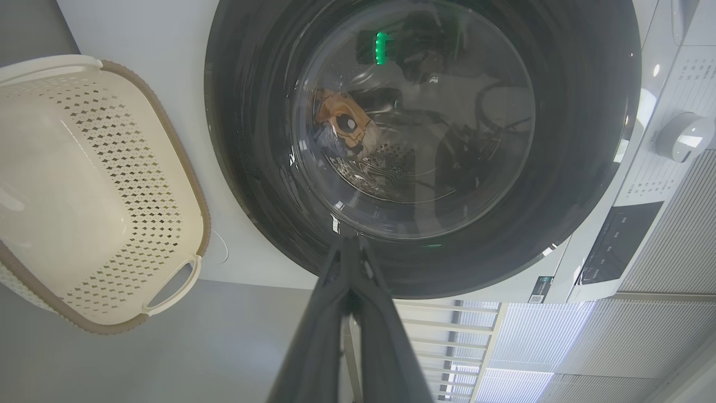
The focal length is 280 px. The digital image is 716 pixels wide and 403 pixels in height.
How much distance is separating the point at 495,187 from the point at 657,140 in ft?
0.60

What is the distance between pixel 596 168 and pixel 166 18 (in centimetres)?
49.9

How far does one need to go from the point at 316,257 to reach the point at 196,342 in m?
0.39

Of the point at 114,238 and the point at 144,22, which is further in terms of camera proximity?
the point at 114,238

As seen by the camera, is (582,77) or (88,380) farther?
(88,380)

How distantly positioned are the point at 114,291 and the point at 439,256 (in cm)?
44.4

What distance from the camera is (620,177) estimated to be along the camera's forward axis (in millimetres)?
313

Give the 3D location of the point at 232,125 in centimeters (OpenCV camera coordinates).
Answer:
(-14.7, -8.3, 31.3)

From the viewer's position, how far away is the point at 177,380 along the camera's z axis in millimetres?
493

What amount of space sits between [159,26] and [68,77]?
0.11 metres

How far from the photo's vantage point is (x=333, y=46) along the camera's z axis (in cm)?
30.5

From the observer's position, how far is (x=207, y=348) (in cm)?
57.7

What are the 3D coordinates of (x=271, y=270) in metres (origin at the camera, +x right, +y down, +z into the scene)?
(-0.160, 0.137, 0.494)

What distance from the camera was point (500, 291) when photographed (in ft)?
1.43

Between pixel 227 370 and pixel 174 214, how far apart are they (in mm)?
452

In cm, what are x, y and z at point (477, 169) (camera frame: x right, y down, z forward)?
(14.7, -3.3, 33.1)

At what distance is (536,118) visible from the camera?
0.28 meters

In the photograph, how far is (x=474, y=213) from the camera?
35.1cm

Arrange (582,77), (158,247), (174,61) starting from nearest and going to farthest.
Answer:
(582,77) → (174,61) → (158,247)

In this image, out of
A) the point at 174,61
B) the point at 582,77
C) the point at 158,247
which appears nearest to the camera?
the point at 582,77

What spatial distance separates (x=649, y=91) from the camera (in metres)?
0.26

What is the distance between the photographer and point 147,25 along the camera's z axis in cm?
30.1

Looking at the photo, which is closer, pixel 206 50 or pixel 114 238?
pixel 206 50
